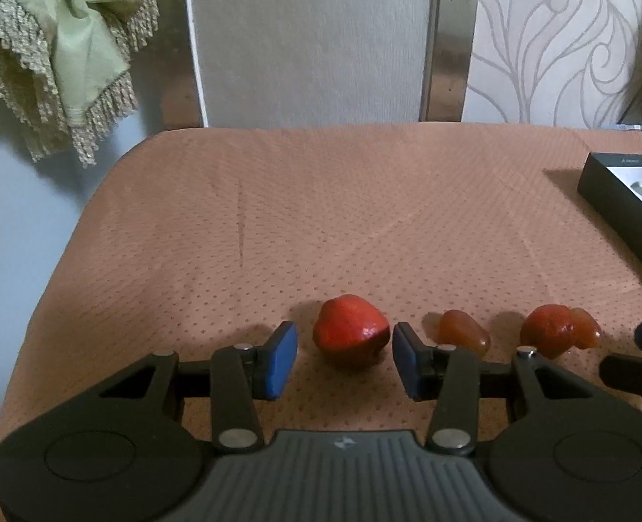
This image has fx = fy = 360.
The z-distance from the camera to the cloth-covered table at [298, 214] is 26 centimetres.
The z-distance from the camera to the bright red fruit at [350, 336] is 16 centimetres.
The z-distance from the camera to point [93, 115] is 29 centimetres.
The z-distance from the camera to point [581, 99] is 47 centimetres.
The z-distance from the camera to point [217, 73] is 37 centimetres.
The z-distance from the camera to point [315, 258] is 23 centimetres.
